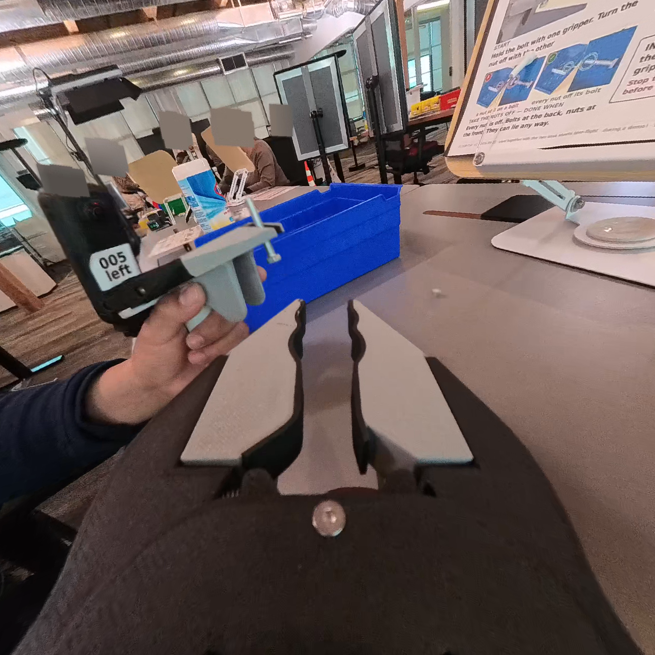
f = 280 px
Of point [356, 415] and the nut near [436, 292], which one is farther from the camera? Answer in a sentence.
The farther one is the nut near [436, 292].
Compared with point [137, 38], is point [122, 244] farther from the camera? Return a boolean.
false
Work out how far the blue bin near [337, 241] is from the camera's viewpoint. A rough figure will do. Answer in a sentence.
Its depth is about 37 centimeters.
